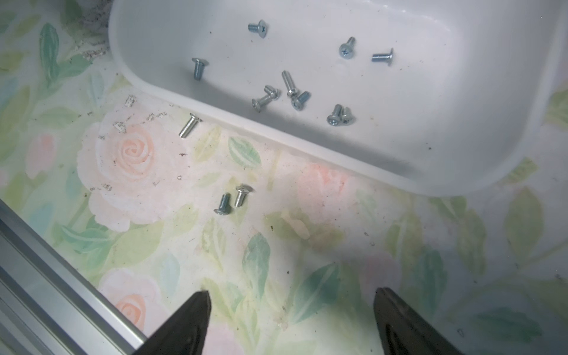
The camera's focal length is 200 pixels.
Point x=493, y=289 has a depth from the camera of 15 centimetres.
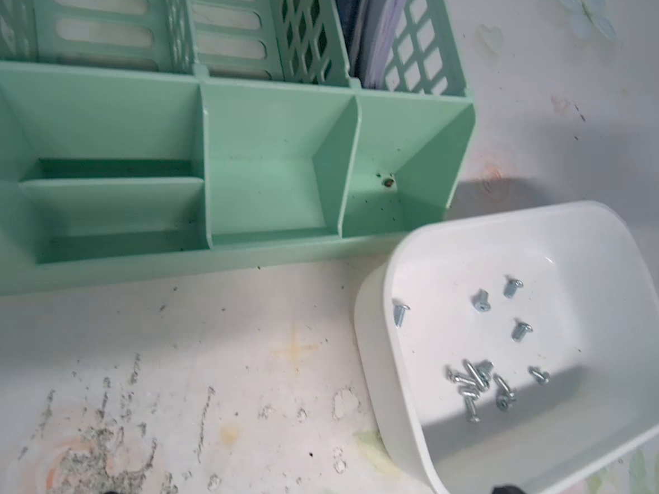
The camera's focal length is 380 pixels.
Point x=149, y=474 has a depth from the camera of 20 centimetres.
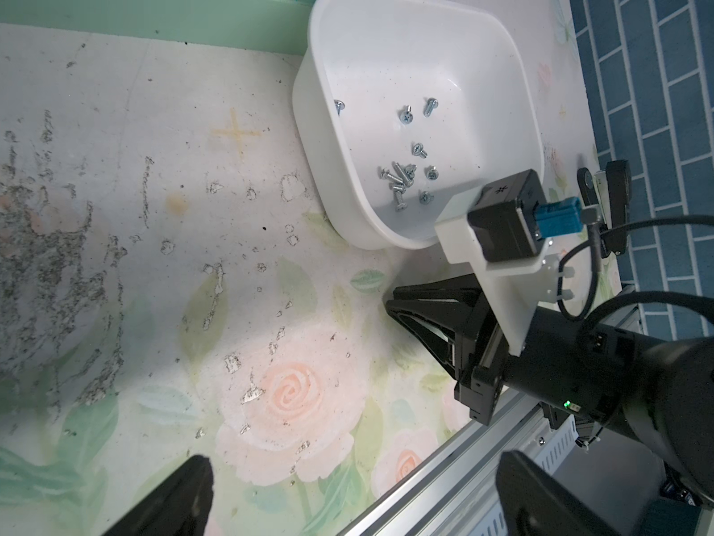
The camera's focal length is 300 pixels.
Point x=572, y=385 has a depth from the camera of 18 centimetres.
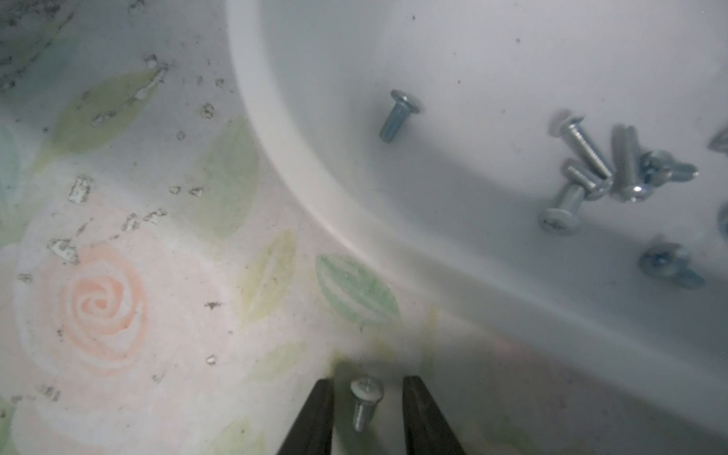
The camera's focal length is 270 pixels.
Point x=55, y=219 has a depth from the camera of 11 centimetres.
